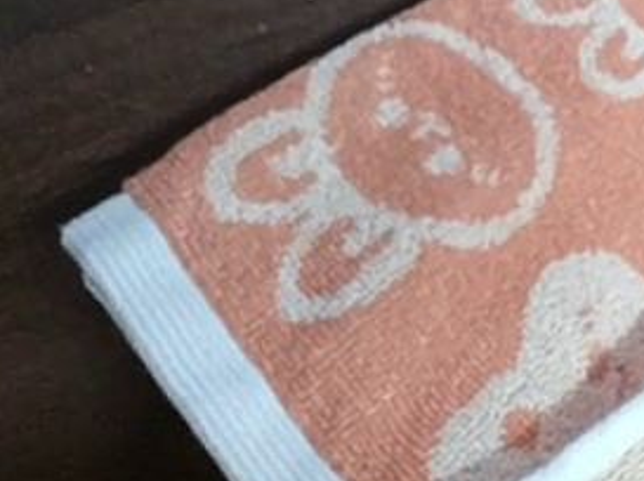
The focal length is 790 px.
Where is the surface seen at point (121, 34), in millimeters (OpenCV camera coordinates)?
(-40, -39, 149)

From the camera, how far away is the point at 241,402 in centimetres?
13.5

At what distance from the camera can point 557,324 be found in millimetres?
153

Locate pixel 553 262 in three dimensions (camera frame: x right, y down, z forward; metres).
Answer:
(0.047, 0.005, 0.156)

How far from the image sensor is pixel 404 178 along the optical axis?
151 mm

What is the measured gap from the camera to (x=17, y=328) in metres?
0.132

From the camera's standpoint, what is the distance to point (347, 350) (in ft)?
0.463

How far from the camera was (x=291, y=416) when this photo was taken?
13.6 cm

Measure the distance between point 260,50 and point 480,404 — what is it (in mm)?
81

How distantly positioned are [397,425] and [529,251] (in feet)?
0.146

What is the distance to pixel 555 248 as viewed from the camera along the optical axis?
0.156 meters

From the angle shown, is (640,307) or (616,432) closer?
(616,432)

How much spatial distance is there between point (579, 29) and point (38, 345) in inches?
5.20

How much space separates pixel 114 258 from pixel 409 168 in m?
0.058

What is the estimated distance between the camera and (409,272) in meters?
0.147

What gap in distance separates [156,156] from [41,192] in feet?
0.074

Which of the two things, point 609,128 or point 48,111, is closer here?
point 48,111

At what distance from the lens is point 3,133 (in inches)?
5.46

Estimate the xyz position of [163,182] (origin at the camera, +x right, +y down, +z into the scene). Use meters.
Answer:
(-0.028, -0.010, 0.140)

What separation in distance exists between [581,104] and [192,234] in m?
0.089

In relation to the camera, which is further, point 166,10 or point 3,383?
point 166,10
